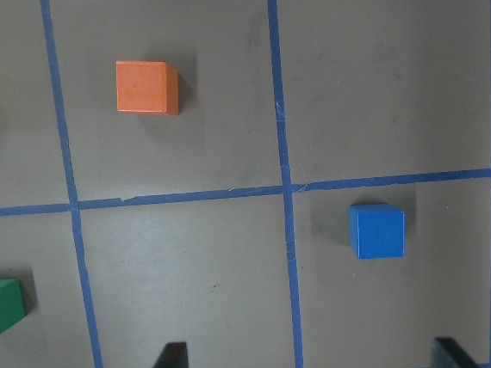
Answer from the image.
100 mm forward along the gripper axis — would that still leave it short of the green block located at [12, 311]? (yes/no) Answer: Yes
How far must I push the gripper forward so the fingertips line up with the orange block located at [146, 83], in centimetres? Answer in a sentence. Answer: The gripper's remaining advance to be level with the orange block located at [146, 83] is 25.0 cm.
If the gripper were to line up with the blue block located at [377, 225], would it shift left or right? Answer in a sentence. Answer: Relative to the end effector, the blue block located at [377, 225] falls on the right.
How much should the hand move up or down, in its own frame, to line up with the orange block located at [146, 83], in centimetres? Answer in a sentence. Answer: The TCP, moving up or down in the gripper frame to center on the orange block located at [146, 83], needs to go 15.0 cm up.
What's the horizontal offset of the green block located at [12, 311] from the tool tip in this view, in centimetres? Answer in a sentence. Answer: The left/right displacement of the green block located at [12, 311] relative to the tool tip is 32.0 cm left.
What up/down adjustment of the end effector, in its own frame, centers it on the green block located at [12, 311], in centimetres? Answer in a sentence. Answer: The gripper's vertical error to the green block located at [12, 311], expressed in its own frame, is 10.0 cm down.
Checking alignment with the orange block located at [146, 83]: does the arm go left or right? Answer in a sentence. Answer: In the photo, the orange block located at [146, 83] is found to the left of the gripper.
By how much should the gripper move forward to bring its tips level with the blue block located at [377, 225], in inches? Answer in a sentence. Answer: In the gripper's forward direction, the gap from the tips to the blue block located at [377, 225] measures 10.0 in.
